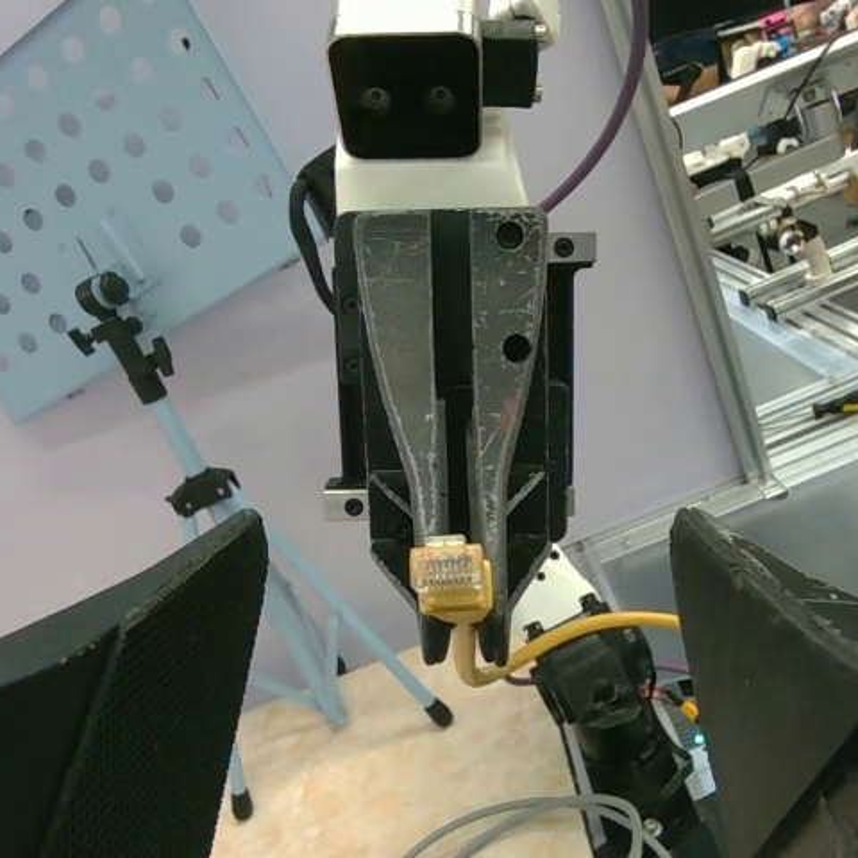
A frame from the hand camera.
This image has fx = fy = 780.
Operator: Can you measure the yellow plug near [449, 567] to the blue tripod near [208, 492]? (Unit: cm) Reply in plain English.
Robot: Looks like 59.8 cm.
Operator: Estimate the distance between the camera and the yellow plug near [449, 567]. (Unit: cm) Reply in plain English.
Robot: The yellow plug near [449, 567] sits about 15.7 cm away.
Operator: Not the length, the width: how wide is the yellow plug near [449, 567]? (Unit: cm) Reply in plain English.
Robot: About 1.6 cm across.
